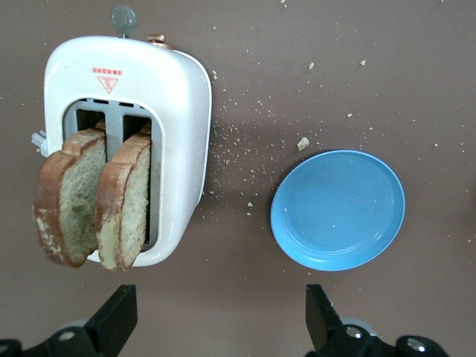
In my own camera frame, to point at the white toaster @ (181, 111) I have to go up.
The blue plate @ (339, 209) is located 32.6 centimeters from the end effector's fingertips.
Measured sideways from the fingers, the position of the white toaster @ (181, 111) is 4.1 centimeters left.
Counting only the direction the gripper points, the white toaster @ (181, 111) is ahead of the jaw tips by 9.9 centimeters.
